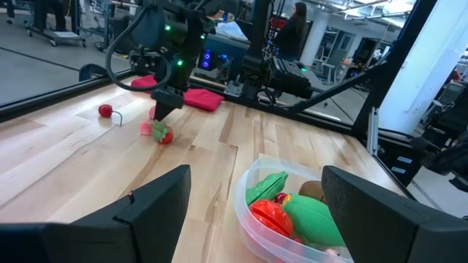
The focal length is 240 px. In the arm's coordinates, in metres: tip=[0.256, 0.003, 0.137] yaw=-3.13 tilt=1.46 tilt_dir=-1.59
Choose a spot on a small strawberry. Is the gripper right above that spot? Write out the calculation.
Small strawberry: pixel (163, 132)
Where the gripper would land: below the image
Error right in the image: about -0.110 m
Error up in the image: about 0.312 m
Image right, in the arm's axes = (cos(yaw), sin(yaw)) = (cos(-3.13), sin(-3.13)) = (-1.000, -0.012)
Image up, in the arm's axes = (-sin(yaw), cos(yaw)) = (0.012, -1.000)
Move = error right * image right + error up * image up = -0.110 * (-1.000, -0.012) + 0.312 * (0.012, -1.000) = (0.114, -0.311) m
Target = tip + move = (0.256, 0.003) + (0.114, -0.311) = (0.370, -0.308) m
Distance to move = sqrt(0.114^2 + (-0.311)^2) = 0.331 m
Lined up (within 0.02 m)? 0.331 >= 0.02, so no
